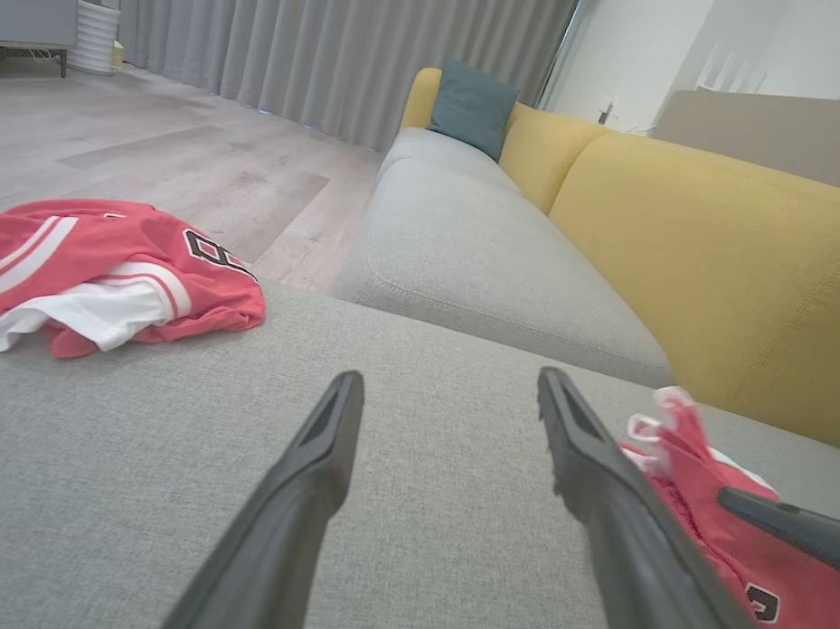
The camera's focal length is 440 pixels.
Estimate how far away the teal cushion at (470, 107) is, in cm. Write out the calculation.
Actual size: about 43.3 cm
Edge pixels: (438, 92), (506, 124)
Size in pixels = sqrt((506 - 438)^2 + (124 - 92)^2) = 75 px
Depth = focal length * actual size / size in pixels = 440 * 43.3 / 75 = 254.0 cm
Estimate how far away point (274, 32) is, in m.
3.07
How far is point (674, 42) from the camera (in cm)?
171.4
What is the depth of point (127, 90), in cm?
240.0
